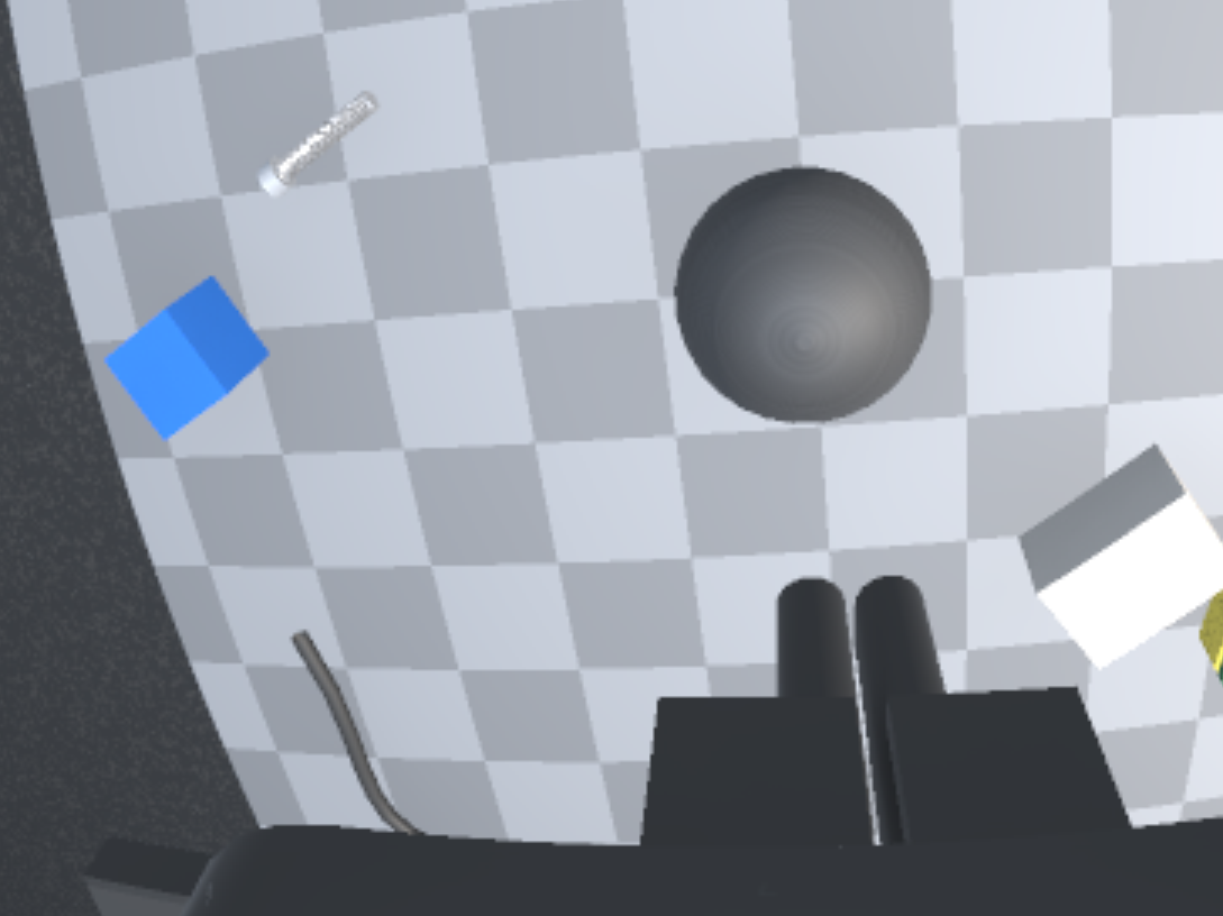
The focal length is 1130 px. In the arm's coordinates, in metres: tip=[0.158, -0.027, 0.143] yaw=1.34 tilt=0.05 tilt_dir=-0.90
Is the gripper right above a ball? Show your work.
Ball: pixel (803, 294)
Going straight down, the gripper lands at: (826, 305)
Offset right in the image: about -0.005 m
Offset up in the image: about 0.002 m
Image right, in the arm's axes = (cos(yaw), sin(yaw)) = (cos(1.34), sin(1.34)) = (0.229, 0.973)
Image up, in the arm's axes = (-sin(yaw), cos(yaw)) = (-0.973, 0.229)
Move = offset right * image right + offset up * image up = -0.005 * (0.229, 0.973) + 0.002 * (-0.973, 0.229) = (-0.003, -0.004) m
Goal = tip + move = (0.158, -0.027) + (-0.003, -0.004) = (0.155, -0.031) m
Length of the move = sqrt((-0.003)^2 + (-0.004)^2) = 0.005 m
Lined up (within 0.02 m)? 0.005 < 0.02, so yes
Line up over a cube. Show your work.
Cube: pixel (186, 358)
Going straight down, the gripper lands at: (826, 305)
Offset right in the image: about -0.160 m
Offset up in the image: about -0.024 m
Image right, in the arm's axes = (cos(yaw), sin(yaw)) = (cos(1.34), sin(1.34)) = (0.229, 0.973)
Image up, in the arm's axes = (-sin(yaw), cos(yaw)) = (-0.973, 0.229)
Move = offset right * image right + offset up * image up = -0.160 * (0.229, 0.973) + (-0.024) * (-0.973, 0.229) = (-0.013, -0.161) m
Goal = tip + move = (0.158, -0.027) + (-0.013, -0.161) = (0.145, -0.188) m
Length of the move = sqrt((-0.013)^2 + (-0.161)^2) = 0.162 m
Lined up before moving (within 0.02 m)? 0.162 >= 0.02, so no
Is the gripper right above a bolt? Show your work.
Bolt: pixel (315, 146)
Going straight down, the gripper lands at: (826, 305)
Offset right in the image: about -0.124 m
Offset up in the image: about 0.025 m
Image right, in the arm's axes = (cos(yaw), sin(yaw)) = (cos(1.34), sin(1.34)) = (0.229, 0.973)
Image up, in the arm's axes = (-sin(yaw), cos(yaw)) = (-0.973, 0.229)
Move = offset right * image right + offset up * image up = -0.124 * (0.229, 0.973) + 0.025 * (-0.973, 0.229) = (-0.053, -0.115) m
Goal = tip + move = (0.158, -0.027) + (-0.053, -0.115) = (0.105, -0.142) m
Length of the move = sqrt((-0.053)^2 + (-0.115)^2) = 0.127 m
Lined up (within 0.02 m)? 0.127 >= 0.02, so no
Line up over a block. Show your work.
Block: pixel (1126, 557)
Going straight down, the gripper lands at: (826, 305)
Offset right in the image: about 0.078 m
Offset up in the image: about -0.076 m
Image right, in the arm's axes = (cos(yaw), sin(yaw)) = (cos(1.34), sin(1.34)) = (0.229, 0.973)
Image up, in the arm's axes = (-sin(yaw), cos(yaw)) = (-0.973, 0.229)
Move = offset right * image right + offset up * image up = 0.078 * (0.229, 0.973) + (-0.076) * (-0.973, 0.229) = (0.092, 0.058) m
Goal = tip + move = (0.158, -0.027) + (0.092, 0.058) = (0.250, 0.031) m
Length of the move = sqrt(0.092^2 + 0.058^2) = 0.109 m
Lined up before moving (within 0.02 m)? 0.109 >= 0.02, so no
